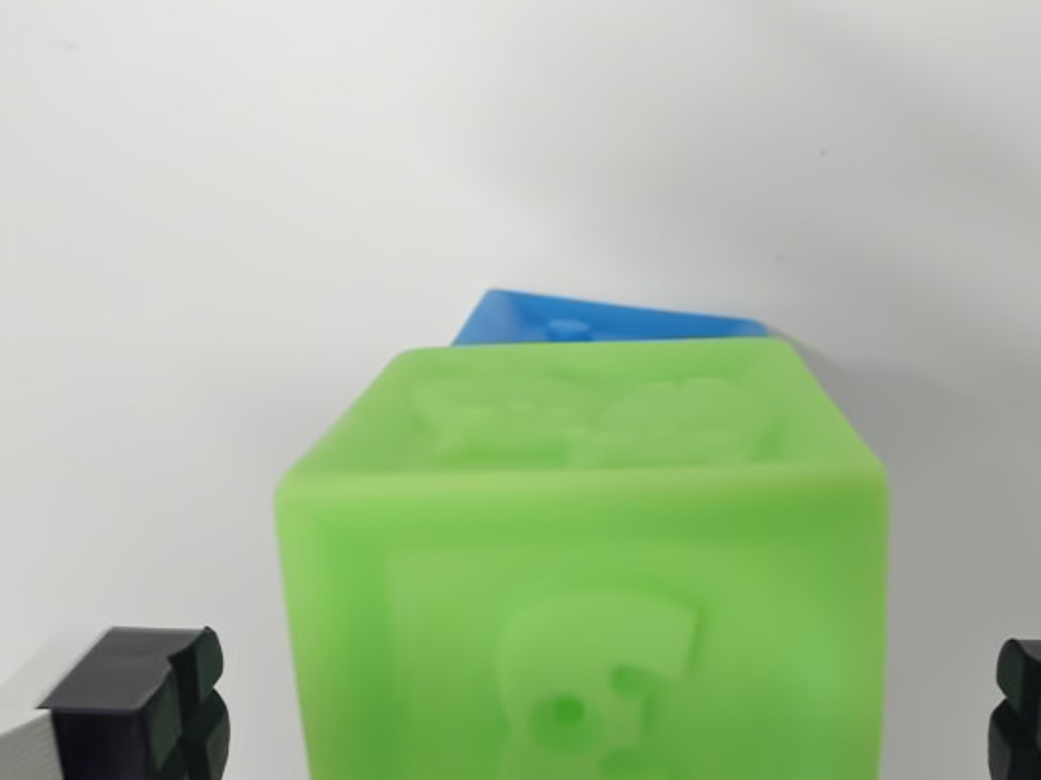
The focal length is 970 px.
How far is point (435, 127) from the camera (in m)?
0.175
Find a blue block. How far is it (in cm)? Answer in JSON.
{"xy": [506, 316], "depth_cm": 16.7}
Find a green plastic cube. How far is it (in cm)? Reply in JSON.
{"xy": [582, 569], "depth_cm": 9.0}
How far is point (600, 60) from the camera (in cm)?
17.1
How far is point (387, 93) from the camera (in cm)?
17.3
